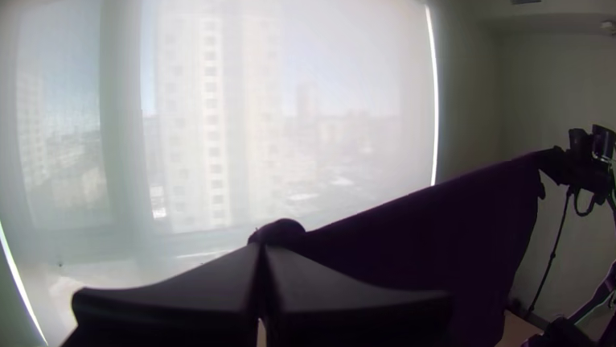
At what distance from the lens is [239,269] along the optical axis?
0.069 m

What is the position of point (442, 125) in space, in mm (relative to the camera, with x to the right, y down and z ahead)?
(687, -239, 1271)

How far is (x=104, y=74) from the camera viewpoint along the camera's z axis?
64.1 centimetres

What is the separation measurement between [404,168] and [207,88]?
874 millimetres

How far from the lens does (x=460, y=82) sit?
1.297 meters

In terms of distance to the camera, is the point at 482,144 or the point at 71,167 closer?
the point at 71,167

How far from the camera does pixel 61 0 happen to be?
1.639ft

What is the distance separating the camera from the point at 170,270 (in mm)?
843

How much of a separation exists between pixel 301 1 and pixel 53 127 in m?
0.953

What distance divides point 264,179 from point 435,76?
963mm

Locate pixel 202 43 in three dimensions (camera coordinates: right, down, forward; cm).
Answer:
(-31.8, -41.6, 76.0)

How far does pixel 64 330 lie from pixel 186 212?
0.759 m

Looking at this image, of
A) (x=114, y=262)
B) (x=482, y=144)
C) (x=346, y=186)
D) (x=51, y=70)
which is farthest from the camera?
(x=482, y=144)

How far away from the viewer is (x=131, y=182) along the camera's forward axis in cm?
74.2

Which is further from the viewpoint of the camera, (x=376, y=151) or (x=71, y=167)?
(x=376, y=151)

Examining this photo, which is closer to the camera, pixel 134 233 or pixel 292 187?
pixel 134 233

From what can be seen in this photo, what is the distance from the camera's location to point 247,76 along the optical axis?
845mm

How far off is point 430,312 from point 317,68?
984 mm

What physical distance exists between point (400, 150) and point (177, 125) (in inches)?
35.16

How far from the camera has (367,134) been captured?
42.33 inches

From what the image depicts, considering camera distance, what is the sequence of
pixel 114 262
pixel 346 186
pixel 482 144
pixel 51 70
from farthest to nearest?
pixel 482 144 > pixel 346 186 > pixel 114 262 > pixel 51 70

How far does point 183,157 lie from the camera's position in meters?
0.808

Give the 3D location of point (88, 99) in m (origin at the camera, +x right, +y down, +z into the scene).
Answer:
(-0.660, -0.236, 0.630)
